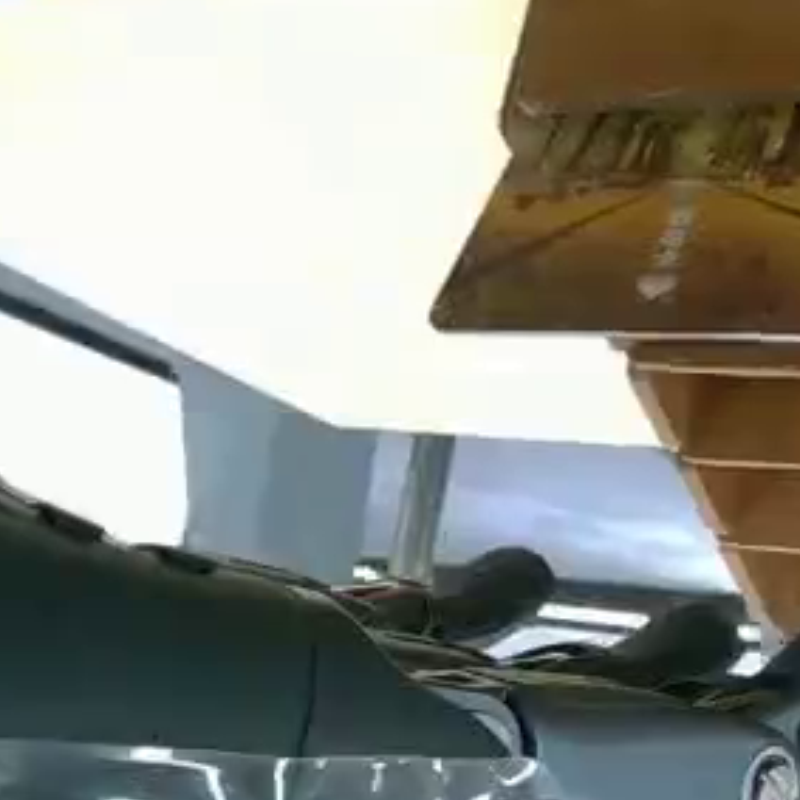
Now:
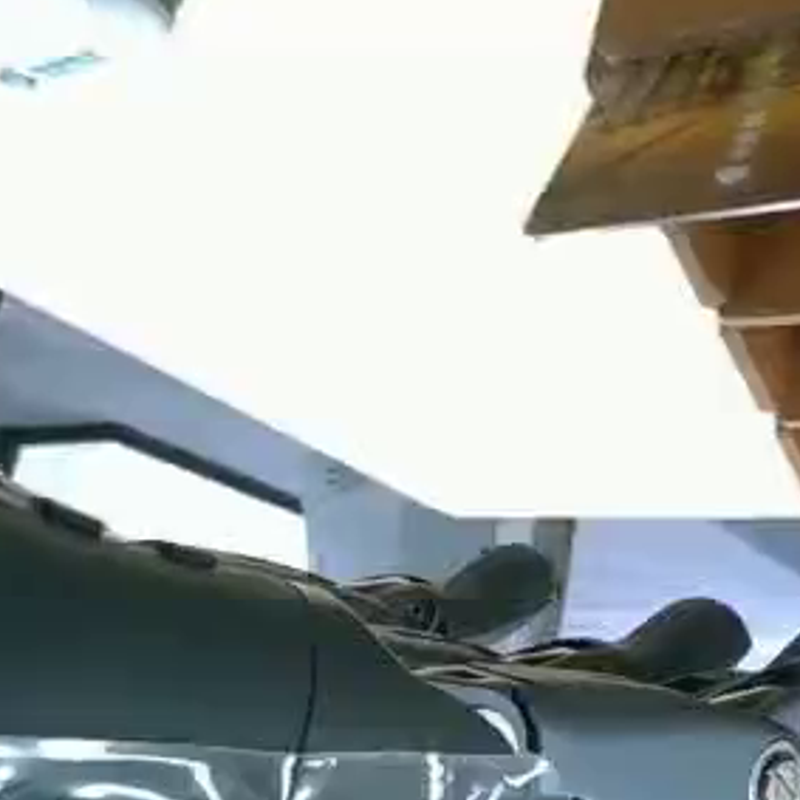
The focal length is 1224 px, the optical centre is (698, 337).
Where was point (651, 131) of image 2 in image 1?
[570, 212]
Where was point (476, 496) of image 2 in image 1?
[359, 417]
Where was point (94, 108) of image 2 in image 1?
out of view
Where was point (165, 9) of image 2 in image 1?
out of view
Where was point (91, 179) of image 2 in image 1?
out of view
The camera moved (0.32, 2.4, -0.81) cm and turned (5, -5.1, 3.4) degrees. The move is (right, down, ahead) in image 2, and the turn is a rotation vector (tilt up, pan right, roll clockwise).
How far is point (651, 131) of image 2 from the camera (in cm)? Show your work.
Match in image 1: (570, 212)
Lens distortion: small
Without the rotation = (570, 212) rotated by (-5, 5.1, -3.4) degrees = (676, 324)
Shift in y = 324 − 131 = 193 px
Pixels from centre = 324 − 337 = -13 px
Depth = (focal length × move down − pixels from centre × move ahead) ÷ shift = (1224 × 2.4 − (-13) × (-0.81)) ÷ 193 = (2937.6 − 10.53) ÷ 193 = 2927.07 ÷ 193 = 15.2 cm
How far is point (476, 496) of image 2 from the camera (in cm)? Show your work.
Match in image 1: (359, 417)
Lens distortion: small
Without the rotation = (359, 417) rotated by (-5, 5.1, -3.4) degrees = (479, 539)
Shift in y = 539 − 496 = 43 px
Pixels from centre = 539 − 337 = 202 px
Depth = (focal length × move down − pixels from centre × move ahead) ÷ shift = (1224 × 2.4 − 202 × (-0.81)) ÷ 43 = (2937.6 − (-163.62)) ÷ 43 = 3101.22 ÷ 43 = 72.1 cm
